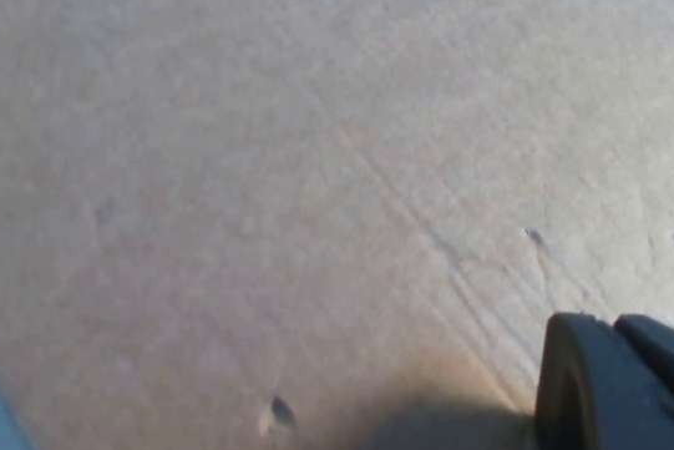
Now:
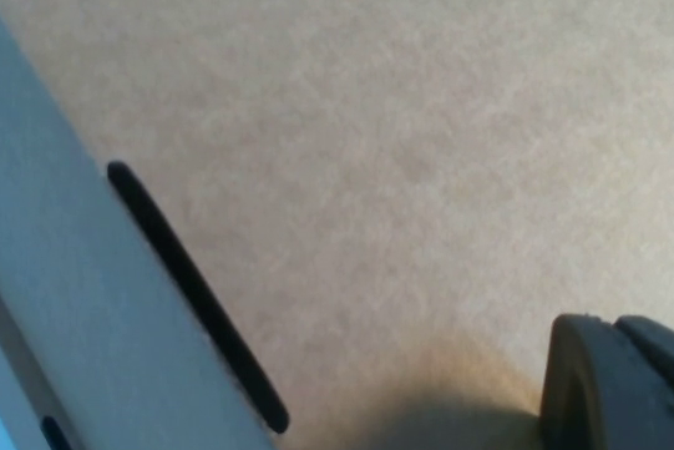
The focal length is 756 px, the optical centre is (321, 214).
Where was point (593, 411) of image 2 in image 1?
on the gripper
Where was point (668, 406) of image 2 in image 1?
on the gripper
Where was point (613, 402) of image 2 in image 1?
on the gripper
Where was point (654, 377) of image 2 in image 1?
on the gripper
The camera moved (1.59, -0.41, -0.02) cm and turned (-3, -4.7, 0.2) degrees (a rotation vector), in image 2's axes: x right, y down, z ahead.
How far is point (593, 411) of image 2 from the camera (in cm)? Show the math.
Match in image 1: it moves with the camera, so can't triangulate
Depth by eye ≈ 8.9 cm
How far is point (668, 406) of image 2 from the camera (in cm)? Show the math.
Match in image 1: it moves with the camera, so can't triangulate
Depth by eye ≈ 8.8 cm
